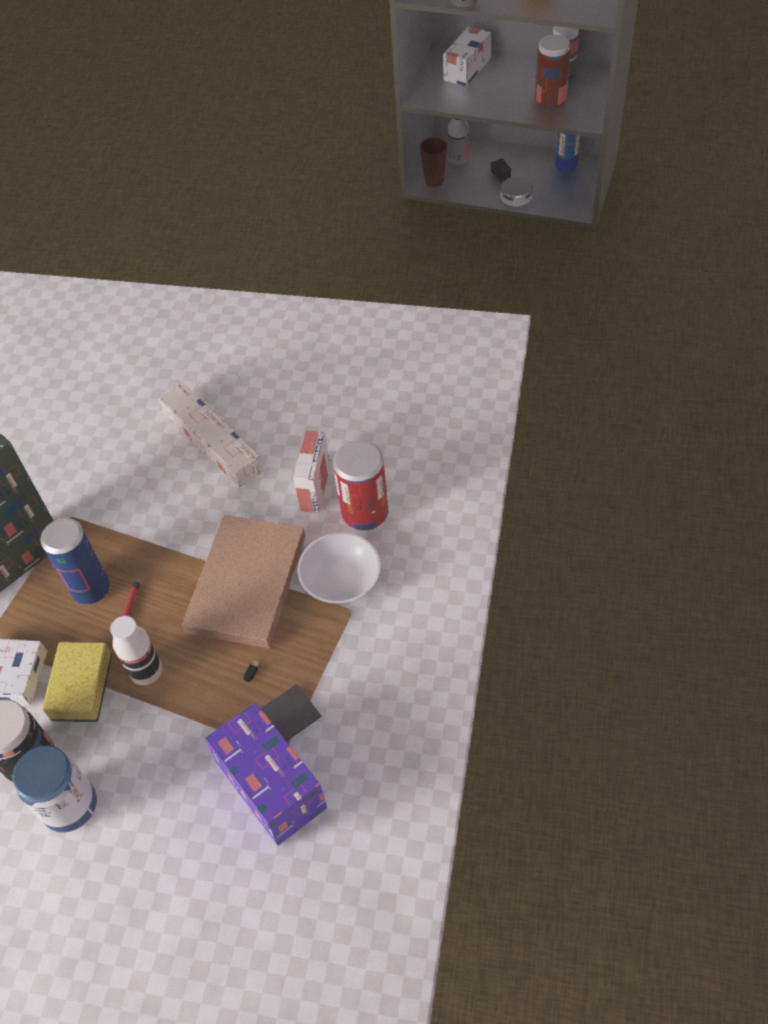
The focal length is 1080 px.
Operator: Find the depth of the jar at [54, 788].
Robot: ~118 centimetres
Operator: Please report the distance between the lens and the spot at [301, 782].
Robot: ~120 centimetres
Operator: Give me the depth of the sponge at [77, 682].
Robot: ~134 centimetres
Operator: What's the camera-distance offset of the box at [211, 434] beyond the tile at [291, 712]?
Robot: ~22 centimetres
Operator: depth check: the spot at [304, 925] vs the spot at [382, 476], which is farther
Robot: The spot at [382, 476]
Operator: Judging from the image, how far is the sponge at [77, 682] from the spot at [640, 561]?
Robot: ~126 centimetres
